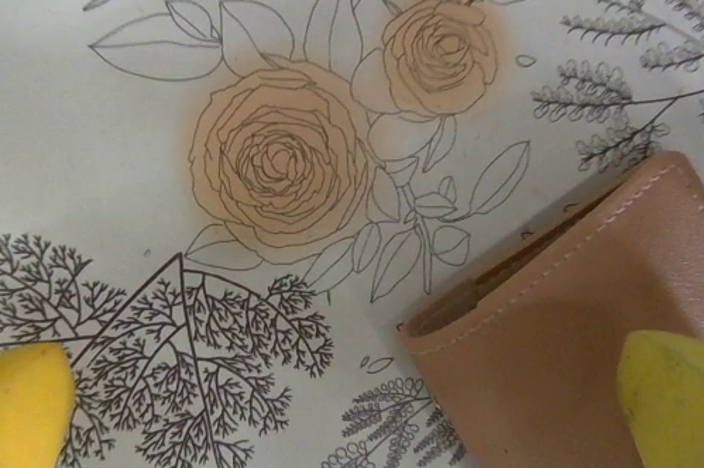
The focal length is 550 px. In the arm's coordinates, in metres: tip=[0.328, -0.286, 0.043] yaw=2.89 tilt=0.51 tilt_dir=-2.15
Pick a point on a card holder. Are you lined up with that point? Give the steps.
Card holder: at (515, 350)
Going straight down, the gripper lands at: (323, 327)
Error right in the picture ≈ 0.037 m
Error up in the picture ≈ -0.004 m
Picture right, in the arm's axes = (cos(yaw), sin(yaw)) = (cos(2.89), sin(2.89)) = (-0.969, 0.249)
Picture up, in the arm's axes = (-sin(yaw), cos(yaw)) = (-0.249, -0.969)
Move = error right · picture right + error up · picture up = 0.037 · (-0.969, 0.249) + (-0.004) · (-0.249, -0.969) = (-0.035, 0.013) m
Goal = tip + move = (0.328, -0.286) + (-0.035, 0.013) = (0.293, -0.273) m
Length of the move = √((-0.035)² + 0.013²) = 0.037 m
Lined up (within 0.02 m)? 0.037 ≥ 0.02, so no
